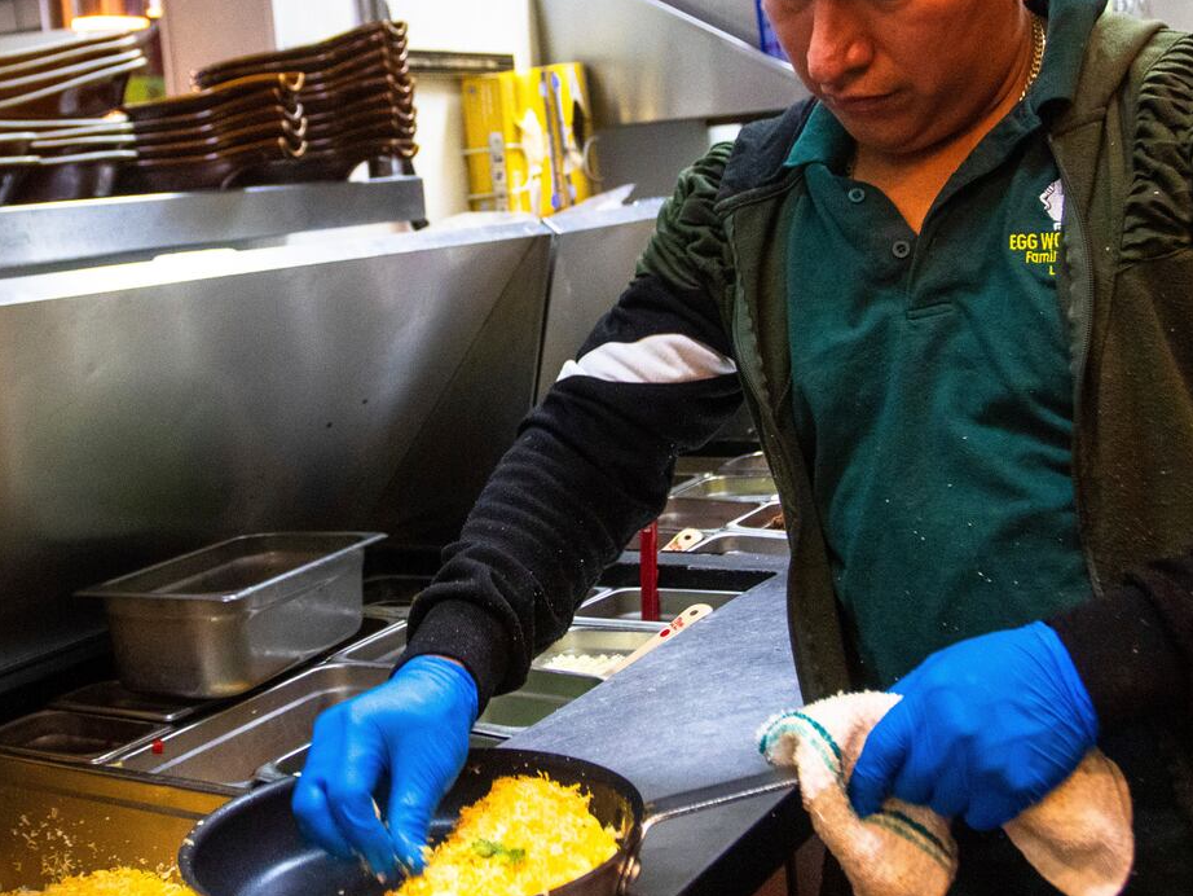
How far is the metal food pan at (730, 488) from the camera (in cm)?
304.3
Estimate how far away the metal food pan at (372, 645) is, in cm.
205.5
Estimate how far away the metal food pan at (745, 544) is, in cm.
260.2
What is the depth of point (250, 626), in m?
1.87
